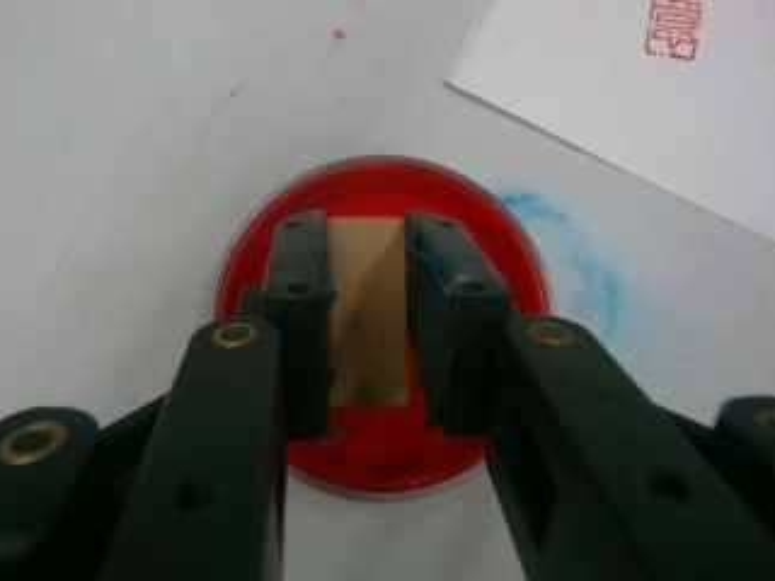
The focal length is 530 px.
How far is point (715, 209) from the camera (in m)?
0.133
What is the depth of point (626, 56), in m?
0.140
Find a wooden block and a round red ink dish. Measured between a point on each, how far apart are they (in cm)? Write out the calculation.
Wooden block: pixel (366, 238), depth ≈ 10.1 cm
Round red ink dish: pixel (383, 456), depth ≈ 11.6 cm
Gap across the image ≈ 4.7 cm
Depth gap = 11.6 - 10.1 = 1.5 cm
Total distance = √(gap across the image² + depth gap²) = √(4.7² + 1.5²) = 4.9 cm
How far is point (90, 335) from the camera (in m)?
0.137
